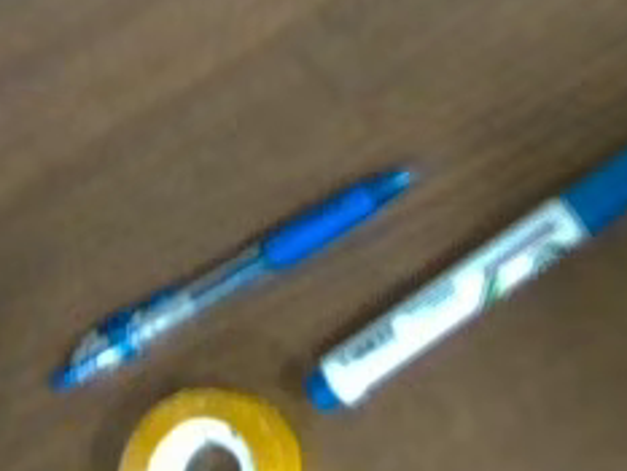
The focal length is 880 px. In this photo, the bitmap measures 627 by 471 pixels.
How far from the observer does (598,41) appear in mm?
288

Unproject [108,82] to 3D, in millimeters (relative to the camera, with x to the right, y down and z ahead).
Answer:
(-76, -58, 340)

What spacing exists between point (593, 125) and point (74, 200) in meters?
0.189

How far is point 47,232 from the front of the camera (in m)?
0.334

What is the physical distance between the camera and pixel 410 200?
0.296 metres

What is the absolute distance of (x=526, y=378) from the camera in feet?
0.896

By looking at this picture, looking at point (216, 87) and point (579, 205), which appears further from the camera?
point (216, 87)

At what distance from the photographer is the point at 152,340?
0.308 metres

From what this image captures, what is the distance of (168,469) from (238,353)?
0.044 meters

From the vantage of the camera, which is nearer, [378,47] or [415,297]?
[415,297]

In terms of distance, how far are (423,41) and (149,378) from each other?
0.497ft

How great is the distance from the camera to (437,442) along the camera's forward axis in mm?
278

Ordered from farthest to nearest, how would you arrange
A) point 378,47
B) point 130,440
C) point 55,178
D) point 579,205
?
point 55,178, point 378,47, point 130,440, point 579,205

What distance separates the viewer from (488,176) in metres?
0.290

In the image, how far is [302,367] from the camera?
0.969 feet

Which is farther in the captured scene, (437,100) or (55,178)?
(55,178)

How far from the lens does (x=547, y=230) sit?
0.267 meters

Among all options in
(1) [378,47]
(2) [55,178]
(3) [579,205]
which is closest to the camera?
(3) [579,205]

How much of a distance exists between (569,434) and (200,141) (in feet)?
0.539

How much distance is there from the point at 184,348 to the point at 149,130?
0.270 ft

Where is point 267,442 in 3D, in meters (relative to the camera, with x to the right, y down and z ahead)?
(-0.014, 0.065, 0.278)

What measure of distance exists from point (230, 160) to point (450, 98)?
0.082 m

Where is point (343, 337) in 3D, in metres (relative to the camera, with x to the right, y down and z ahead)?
(0.010, 0.034, 0.293)
